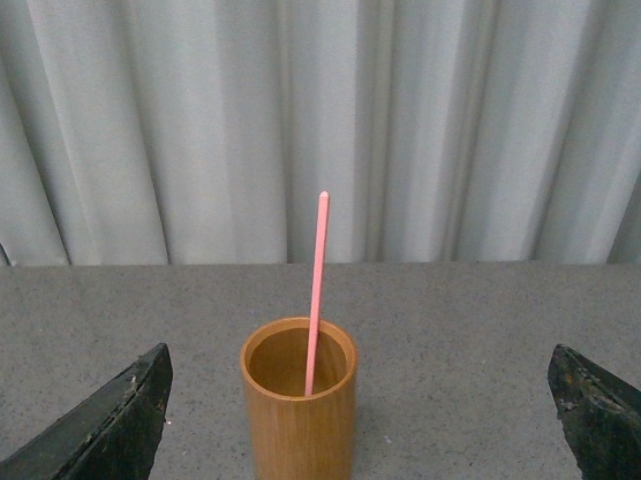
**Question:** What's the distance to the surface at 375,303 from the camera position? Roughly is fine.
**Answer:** 58 cm

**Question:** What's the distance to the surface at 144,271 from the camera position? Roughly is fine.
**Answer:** 63 cm

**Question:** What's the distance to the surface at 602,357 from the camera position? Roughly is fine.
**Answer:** 49 cm

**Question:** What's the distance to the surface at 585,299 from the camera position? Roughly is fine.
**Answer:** 58 cm

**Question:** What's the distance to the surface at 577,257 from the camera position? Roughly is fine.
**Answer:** 69 cm

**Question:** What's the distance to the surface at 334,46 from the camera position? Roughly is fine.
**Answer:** 53 cm

